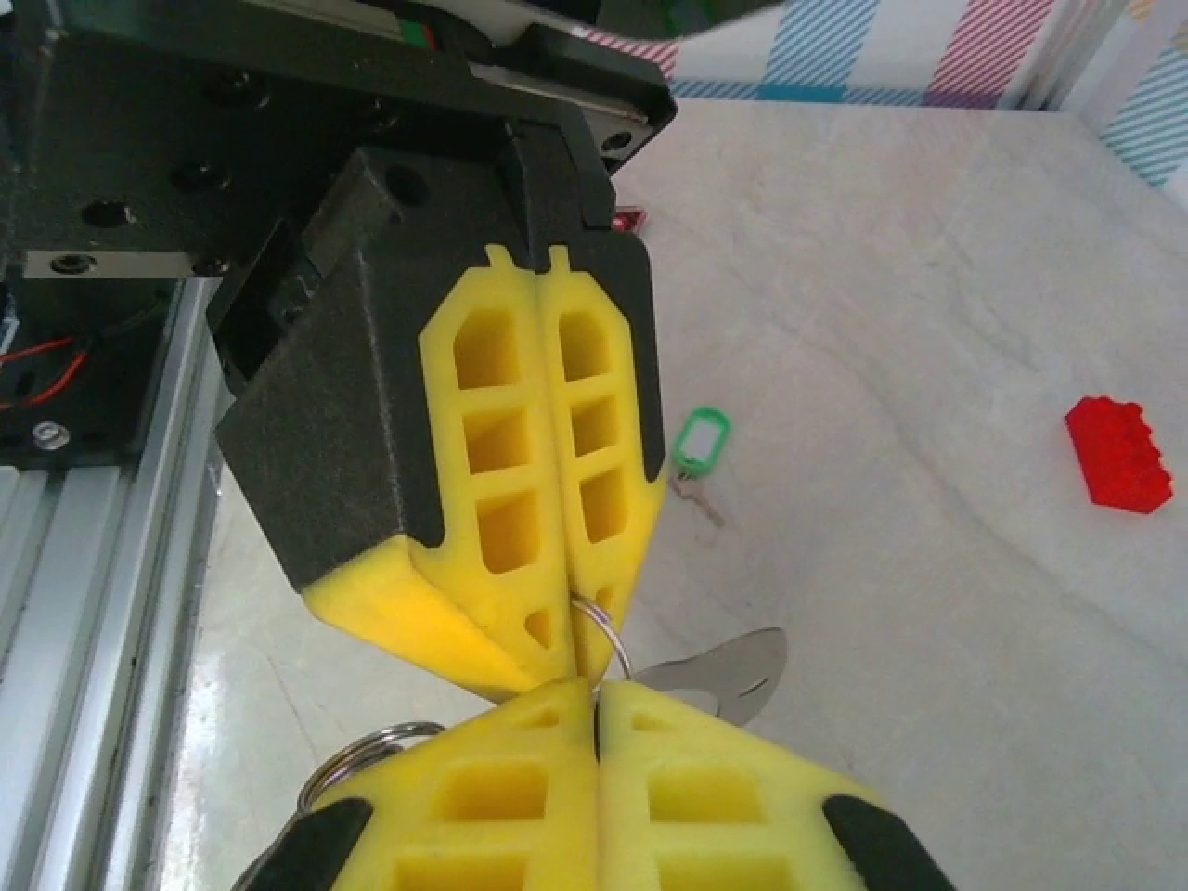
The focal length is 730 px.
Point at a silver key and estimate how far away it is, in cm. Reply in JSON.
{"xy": [691, 490], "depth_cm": 36.3}
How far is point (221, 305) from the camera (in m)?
0.122
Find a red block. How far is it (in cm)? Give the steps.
Position in the image: (1123, 472)
Edges: (1101, 396), (1138, 511)
Size in pixels = √((1138 - 1101)² + (511 - 396)²) = 121 px
Physical size ≈ 6.6 cm
Distance from the camera = focal length · physical size / size in pixels = 730 · 6.6 / 121 = 39.8 cm
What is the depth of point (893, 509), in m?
0.371
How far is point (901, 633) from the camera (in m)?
0.327
